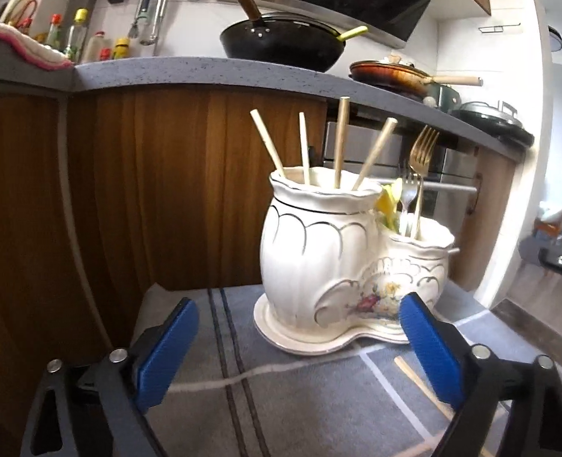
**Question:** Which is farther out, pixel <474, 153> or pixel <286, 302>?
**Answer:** Pixel <474, 153>

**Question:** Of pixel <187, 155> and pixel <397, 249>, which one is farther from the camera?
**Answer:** Pixel <187, 155>

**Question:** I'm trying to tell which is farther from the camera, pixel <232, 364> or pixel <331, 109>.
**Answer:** Pixel <331, 109>

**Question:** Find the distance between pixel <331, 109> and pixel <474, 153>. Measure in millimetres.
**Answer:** Approximately 573 millimeters

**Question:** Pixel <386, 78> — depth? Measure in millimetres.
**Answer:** Approximately 718 millimeters

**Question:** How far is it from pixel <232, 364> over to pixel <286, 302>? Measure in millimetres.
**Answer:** Approximately 76 millimeters

